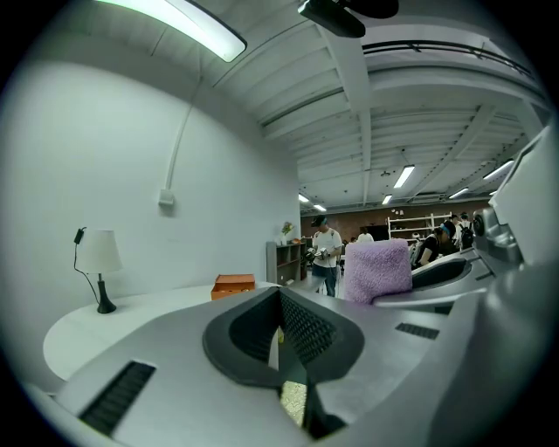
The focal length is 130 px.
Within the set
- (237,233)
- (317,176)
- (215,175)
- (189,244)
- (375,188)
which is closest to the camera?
(189,244)

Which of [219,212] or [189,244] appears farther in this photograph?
[219,212]

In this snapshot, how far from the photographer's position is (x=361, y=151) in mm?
2040

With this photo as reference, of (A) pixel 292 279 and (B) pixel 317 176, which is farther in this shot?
(B) pixel 317 176

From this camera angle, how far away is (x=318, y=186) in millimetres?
3809

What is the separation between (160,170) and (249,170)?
85.4 cm

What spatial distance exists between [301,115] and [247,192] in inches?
44.71

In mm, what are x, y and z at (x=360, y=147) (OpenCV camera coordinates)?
(1460, -1350, 1935)

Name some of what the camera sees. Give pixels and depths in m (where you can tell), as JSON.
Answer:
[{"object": "flat orange box", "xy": [231, 284], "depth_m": 0.737}, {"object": "white shade", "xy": [99, 251]}, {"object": "plain white wall", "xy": [106, 158]}]

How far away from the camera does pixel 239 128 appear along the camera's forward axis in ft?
4.070

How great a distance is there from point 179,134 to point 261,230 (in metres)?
1.157

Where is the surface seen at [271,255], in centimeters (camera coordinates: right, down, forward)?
(-7.4, 36.0, 144.6)

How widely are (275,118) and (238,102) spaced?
50.9 centimetres

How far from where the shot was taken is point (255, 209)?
4.540 feet

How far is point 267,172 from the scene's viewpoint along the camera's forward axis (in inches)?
63.66

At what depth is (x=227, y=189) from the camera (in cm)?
109.8

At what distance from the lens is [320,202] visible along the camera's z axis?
5.091 meters

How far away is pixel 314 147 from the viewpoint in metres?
2.120
